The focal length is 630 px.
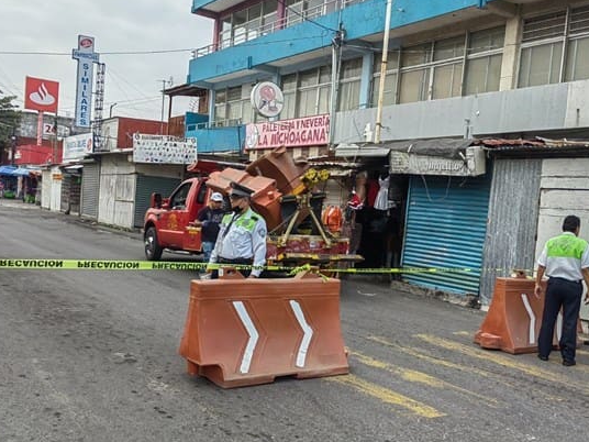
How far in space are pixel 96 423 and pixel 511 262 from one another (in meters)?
9.15

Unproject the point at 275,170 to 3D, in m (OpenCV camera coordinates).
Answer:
(-0.37, -0.95, 12.05)

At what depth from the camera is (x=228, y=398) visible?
530 cm

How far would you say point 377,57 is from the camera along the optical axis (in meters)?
21.3

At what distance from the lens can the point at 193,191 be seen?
14.8 metres

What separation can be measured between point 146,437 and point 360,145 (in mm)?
12638

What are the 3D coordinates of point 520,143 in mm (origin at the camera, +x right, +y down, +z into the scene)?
(4186, -1430, 11876)

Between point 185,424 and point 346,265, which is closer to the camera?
point 185,424

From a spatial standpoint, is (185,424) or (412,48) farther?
(412,48)

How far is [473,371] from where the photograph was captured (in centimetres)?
687

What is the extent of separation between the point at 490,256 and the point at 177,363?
7.77 metres

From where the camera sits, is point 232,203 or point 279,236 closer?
point 232,203

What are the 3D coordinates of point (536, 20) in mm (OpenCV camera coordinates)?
(6109, -5050, 16316)

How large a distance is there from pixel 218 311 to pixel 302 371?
1.05 m

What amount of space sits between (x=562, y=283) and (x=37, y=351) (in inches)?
233

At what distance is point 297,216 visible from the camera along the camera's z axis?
1183cm

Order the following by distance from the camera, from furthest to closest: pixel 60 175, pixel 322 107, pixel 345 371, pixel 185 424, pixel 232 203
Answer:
pixel 60 175
pixel 322 107
pixel 232 203
pixel 345 371
pixel 185 424

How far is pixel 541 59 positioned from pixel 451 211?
5.62m

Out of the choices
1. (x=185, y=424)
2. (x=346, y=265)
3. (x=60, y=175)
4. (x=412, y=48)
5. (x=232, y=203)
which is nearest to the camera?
(x=185, y=424)

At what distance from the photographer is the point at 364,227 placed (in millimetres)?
15938

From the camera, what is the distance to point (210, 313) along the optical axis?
5.67 m

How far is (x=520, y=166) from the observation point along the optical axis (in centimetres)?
1180

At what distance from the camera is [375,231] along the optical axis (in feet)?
51.3
